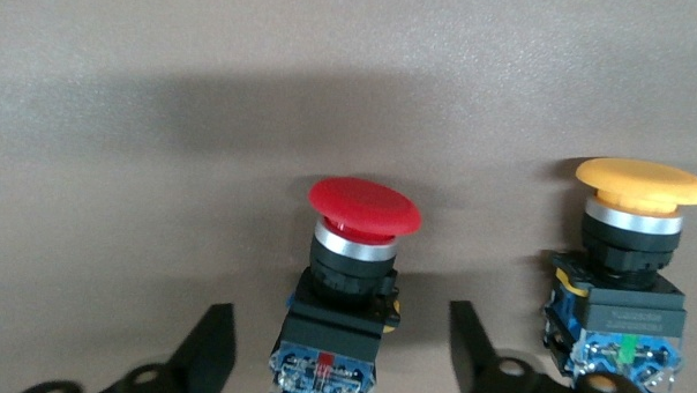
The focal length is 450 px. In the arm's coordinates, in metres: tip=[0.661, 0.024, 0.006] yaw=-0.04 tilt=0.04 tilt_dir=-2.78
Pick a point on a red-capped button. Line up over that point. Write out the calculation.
Red-capped button: at (345, 305)
Going straight down, the gripper lands at: (341, 317)
Gap right in the picture ≈ 0.003 m
Gap up in the picture ≈ 0.011 m
Picture right, in the arm's axes = (cos(yaw), sin(yaw)) = (cos(-0.04), sin(-0.04)) = (0.999, -0.040)
Picture up, in the arm's axes = (-sin(yaw), cos(yaw)) = (0.040, 0.999)
Move = gap right * picture right + gap up * picture up = 0.003 * (0.999, -0.040) + 0.011 * (0.040, 0.999) = (0.003, 0.011) m
New position = tip + move = (0.661, 0.024) + (0.003, 0.011) = (0.664, 0.035) m
Distance to move = sqrt(0.003^2 + 0.011^2) = 0.011 m
Already lined up (within 0.02 m)? 0.011 < 0.02, so yes
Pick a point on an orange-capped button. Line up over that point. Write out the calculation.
Orange-capped button: at (624, 268)
Going straight down, the gripper lands at: (341, 317)
Gap right in the picture ≈ 0.093 m
Gap up in the picture ≈ 0.025 m
Picture right, in the arm's axes = (cos(yaw), sin(yaw)) = (cos(-0.04), sin(-0.04)) = (0.999, -0.040)
Picture up, in the arm's axes = (-sin(yaw), cos(yaw)) = (0.040, 0.999)
Move = gap right * picture right + gap up * picture up = 0.093 * (0.999, -0.040) + 0.025 * (0.040, 0.999) = (0.094, 0.021) m
New position = tip + move = (0.661, 0.024) + (0.094, 0.021) = (0.755, 0.045) m
Distance to move = sqrt(0.094^2 + 0.021^2) = 0.096 m
Already lined up (within 0.02 m)? 0.096 >= 0.02, so no
